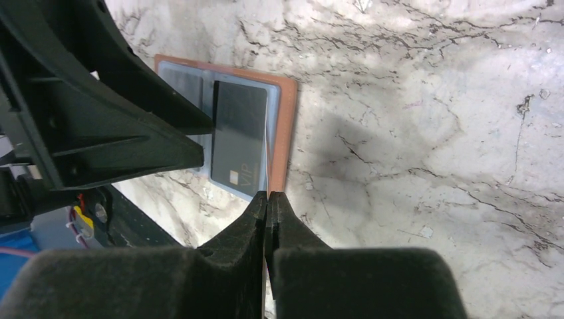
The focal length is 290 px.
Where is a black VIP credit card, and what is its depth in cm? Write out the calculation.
Position in the image: (239, 112)
Opposite edges: (237, 190), (241, 85)
Size in the image = √((241 - 237)² + (190 - 85)²) = 105 px
Physical size ≈ 8.5 cm
Distance from the camera = focal length × physical size / size in the image = 290 × 8.5 / 105 = 23.5 cm
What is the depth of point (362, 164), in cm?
18.7
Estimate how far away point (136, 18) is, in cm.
28.0
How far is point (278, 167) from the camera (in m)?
0.217
